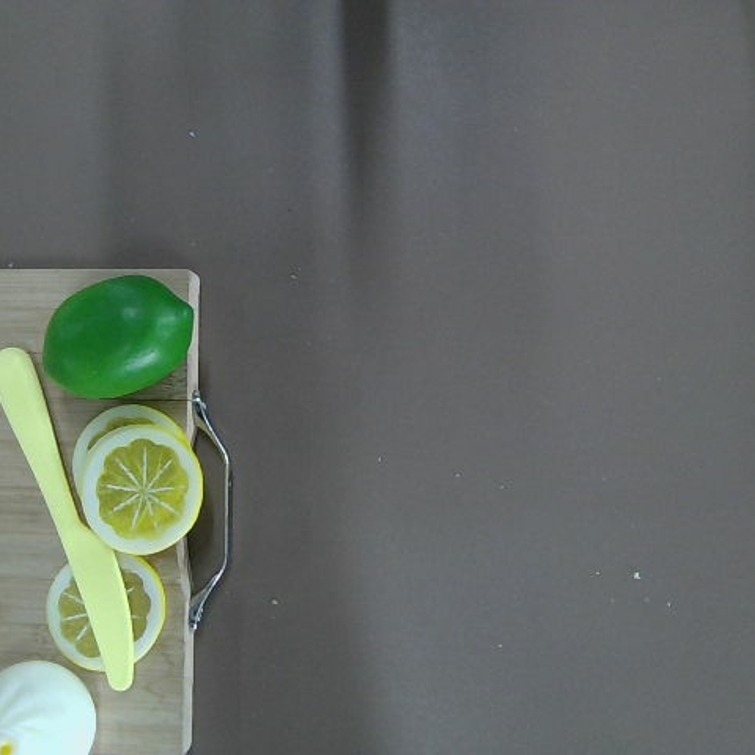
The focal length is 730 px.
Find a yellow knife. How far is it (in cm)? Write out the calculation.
Location: (58, 504)
Edges: (7, 347), (133, 673)
Size in the image = sqrt((133 - 7)^2 + (673 - 347)^2) = 350 px
True size: about 16.8 cm
Distance = focal length * true size / size in the image = 730 * 16.8 / 350 = 35.0 cm
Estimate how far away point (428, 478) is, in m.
0.36
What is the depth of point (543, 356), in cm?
35.9
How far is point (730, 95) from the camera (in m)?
0.36
